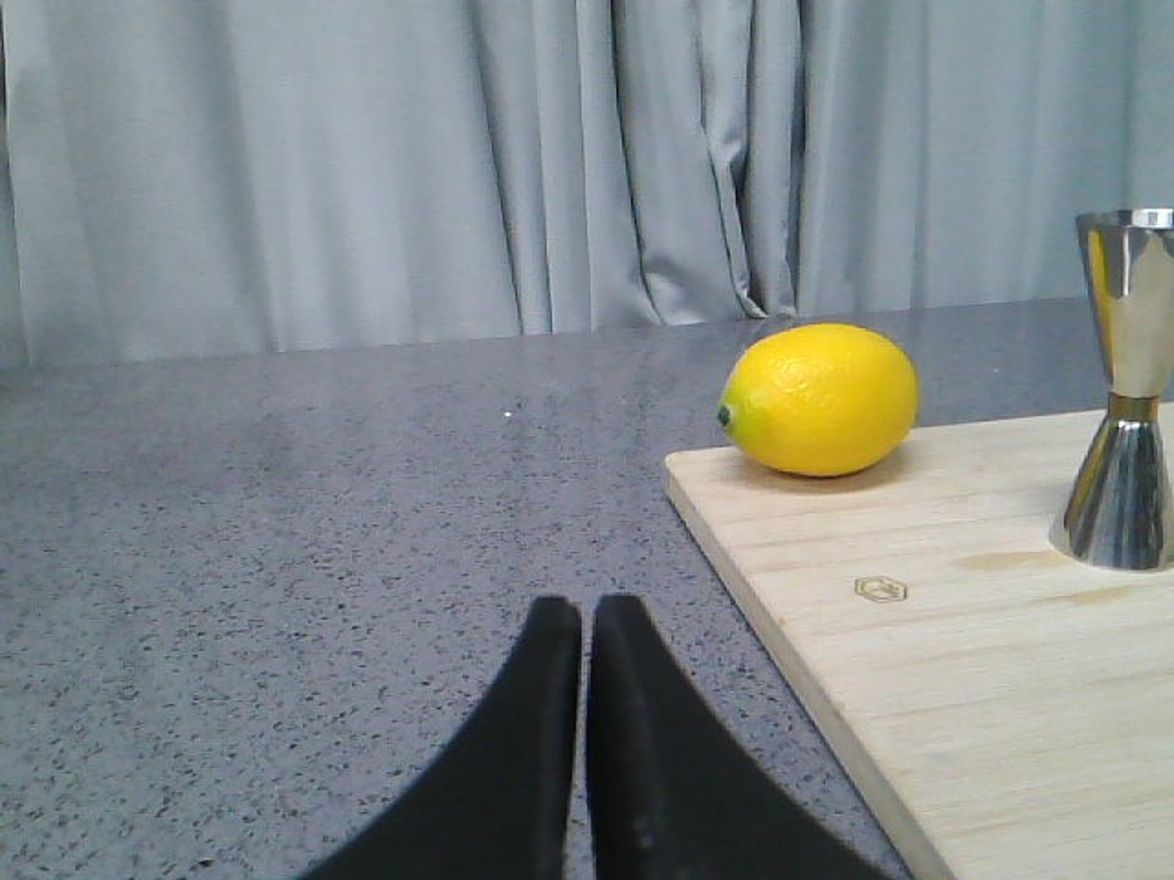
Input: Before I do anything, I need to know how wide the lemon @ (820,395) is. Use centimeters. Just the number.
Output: 8.0
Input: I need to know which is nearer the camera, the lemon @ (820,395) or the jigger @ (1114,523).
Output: jigger
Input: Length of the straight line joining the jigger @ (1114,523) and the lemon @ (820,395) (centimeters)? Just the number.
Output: 10.8
